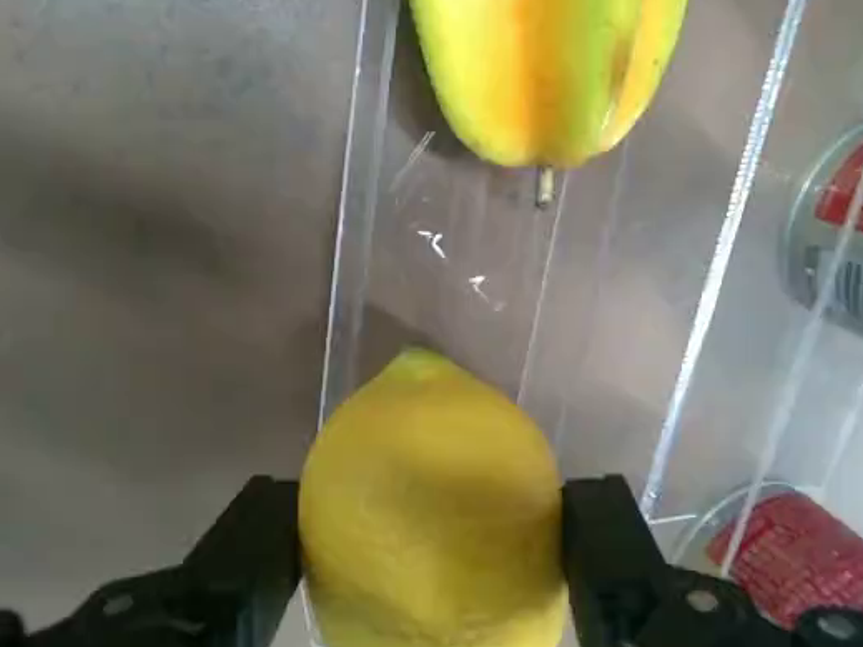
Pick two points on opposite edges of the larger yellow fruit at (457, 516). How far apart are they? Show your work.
Actual size ≈ 5.1 cm
Endpoints: (300, 516), (559, 516)
Size in pixels = 559 - 300 = 259 px
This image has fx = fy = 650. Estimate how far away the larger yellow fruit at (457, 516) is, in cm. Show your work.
Depth = focal length · actual size / size in pixels = 650 · 5.1 / 259 = 12.8 cm
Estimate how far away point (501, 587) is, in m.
0.117
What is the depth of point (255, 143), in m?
0.173
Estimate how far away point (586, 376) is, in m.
0.248
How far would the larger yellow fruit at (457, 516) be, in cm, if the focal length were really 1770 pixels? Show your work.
Depth = focal length · actual size / size in pixels = 1770 · 5.1 / 259 = 34.9 cm
